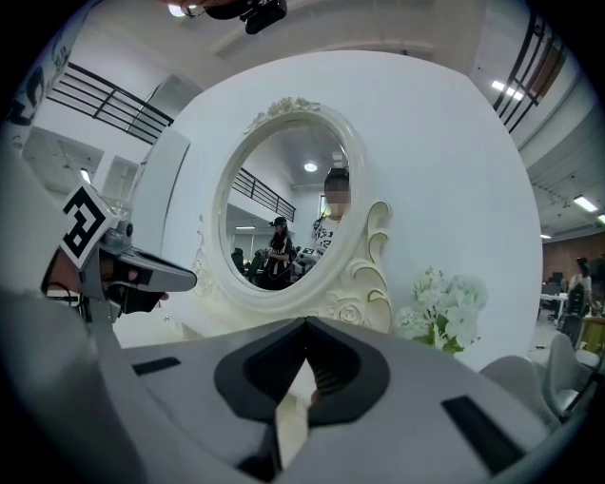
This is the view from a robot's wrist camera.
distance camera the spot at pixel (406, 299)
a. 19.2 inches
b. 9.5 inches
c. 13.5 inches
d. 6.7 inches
b. 9.5 inches
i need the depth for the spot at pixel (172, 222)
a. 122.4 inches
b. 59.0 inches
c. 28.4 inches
c. 28.4 inches
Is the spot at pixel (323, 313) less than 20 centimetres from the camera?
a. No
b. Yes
a. No
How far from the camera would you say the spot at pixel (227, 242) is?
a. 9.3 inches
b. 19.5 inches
b. 19.5 inches
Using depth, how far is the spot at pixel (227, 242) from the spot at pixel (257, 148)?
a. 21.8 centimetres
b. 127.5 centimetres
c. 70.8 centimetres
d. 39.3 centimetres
d. 39.3 centimetres
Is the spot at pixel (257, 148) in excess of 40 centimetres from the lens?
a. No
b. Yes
b. Yes
